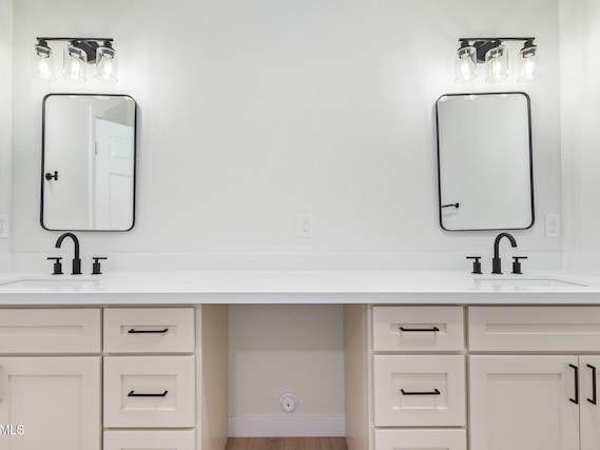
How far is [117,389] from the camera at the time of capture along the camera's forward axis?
118 centimetres

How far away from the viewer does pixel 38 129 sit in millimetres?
1829

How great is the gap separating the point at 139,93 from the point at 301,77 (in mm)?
849

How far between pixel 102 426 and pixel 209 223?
0.97 meters

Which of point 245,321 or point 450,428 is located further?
point 245,321

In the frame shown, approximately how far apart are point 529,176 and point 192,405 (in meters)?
1.89

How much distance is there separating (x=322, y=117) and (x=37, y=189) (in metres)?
1.53

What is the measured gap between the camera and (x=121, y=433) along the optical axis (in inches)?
46.4

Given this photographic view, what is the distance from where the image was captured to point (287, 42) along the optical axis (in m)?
1.89

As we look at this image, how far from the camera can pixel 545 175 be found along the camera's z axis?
191cm

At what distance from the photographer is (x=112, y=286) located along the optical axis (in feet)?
4.43

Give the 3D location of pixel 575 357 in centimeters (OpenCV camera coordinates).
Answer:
(91, 44, 122)

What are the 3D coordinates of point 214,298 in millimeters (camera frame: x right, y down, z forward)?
(-285, 246, 1187)

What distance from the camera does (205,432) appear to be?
1.29 m

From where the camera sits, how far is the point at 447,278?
64.3 inches

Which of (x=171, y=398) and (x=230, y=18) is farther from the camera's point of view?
(x=230, y=18)

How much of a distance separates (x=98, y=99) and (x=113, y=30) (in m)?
0.38

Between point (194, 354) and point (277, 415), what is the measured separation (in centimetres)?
85

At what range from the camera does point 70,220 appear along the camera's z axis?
181 cm

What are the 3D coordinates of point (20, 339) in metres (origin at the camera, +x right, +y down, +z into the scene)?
(-0.93, 0.38, 1.16)

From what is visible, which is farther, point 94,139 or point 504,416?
point 94,139
